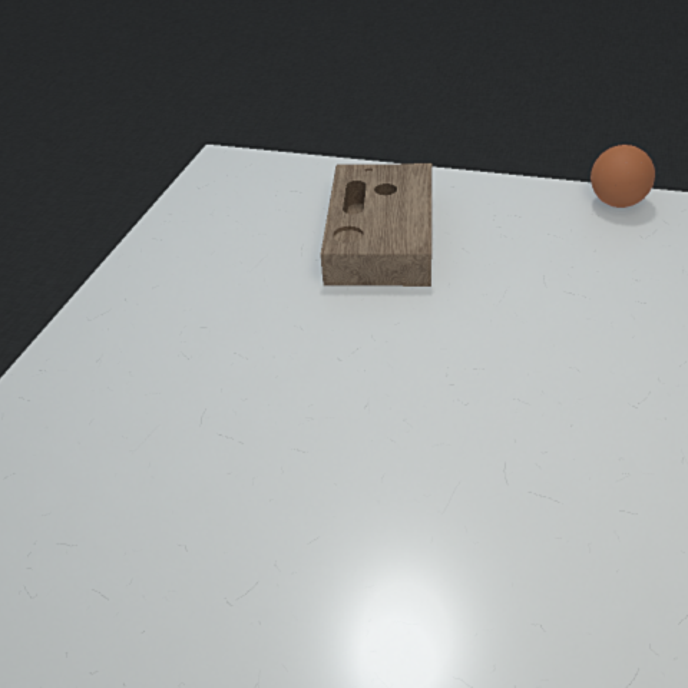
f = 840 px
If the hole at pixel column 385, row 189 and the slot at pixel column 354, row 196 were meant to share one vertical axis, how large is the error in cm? 3.6
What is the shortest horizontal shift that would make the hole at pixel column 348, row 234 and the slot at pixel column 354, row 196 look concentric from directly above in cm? 7.2
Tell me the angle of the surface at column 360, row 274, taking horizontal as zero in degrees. 90
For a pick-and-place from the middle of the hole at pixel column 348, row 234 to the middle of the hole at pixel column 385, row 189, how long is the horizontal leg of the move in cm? 9.3
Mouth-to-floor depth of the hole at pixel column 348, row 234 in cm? 0.5
